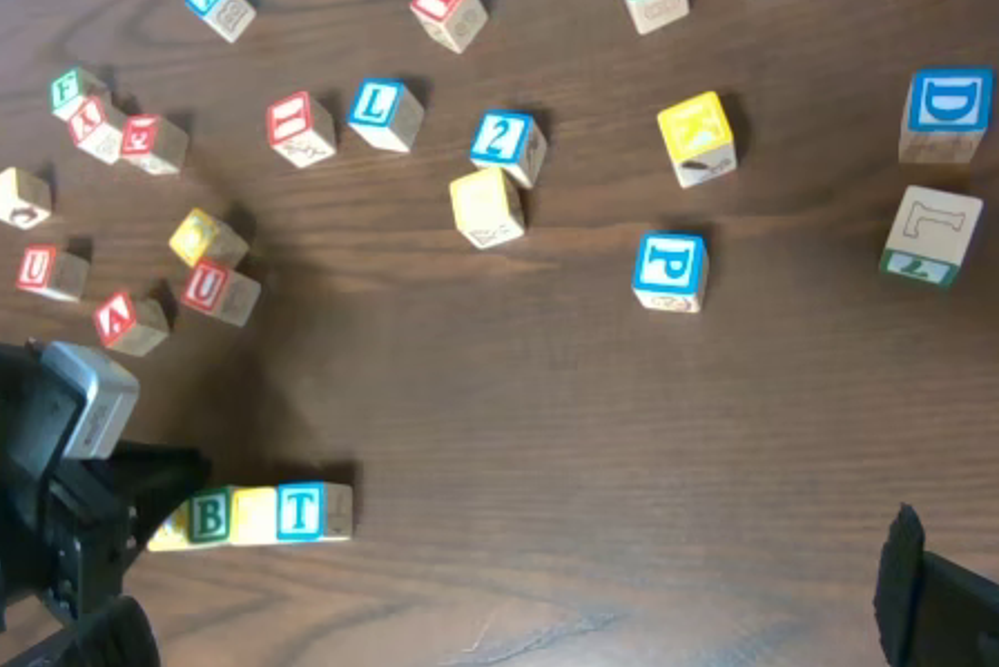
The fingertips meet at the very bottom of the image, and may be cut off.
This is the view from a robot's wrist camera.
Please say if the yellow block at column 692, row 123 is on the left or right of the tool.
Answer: It's right for the yellow block at column 692, row 123.
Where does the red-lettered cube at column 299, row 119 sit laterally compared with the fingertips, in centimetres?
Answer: Just about 12.6 centimetres left.
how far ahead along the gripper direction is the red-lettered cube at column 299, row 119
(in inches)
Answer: The red-lettered cube at column 299, row 119 is 15.6 inches ahead.
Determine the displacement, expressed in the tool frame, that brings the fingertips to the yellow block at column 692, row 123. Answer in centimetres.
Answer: You'd move 9.2 centimetres right, 3.4 centimetres up and 30.0 centimetres forward.
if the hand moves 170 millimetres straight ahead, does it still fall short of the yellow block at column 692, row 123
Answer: Yep.
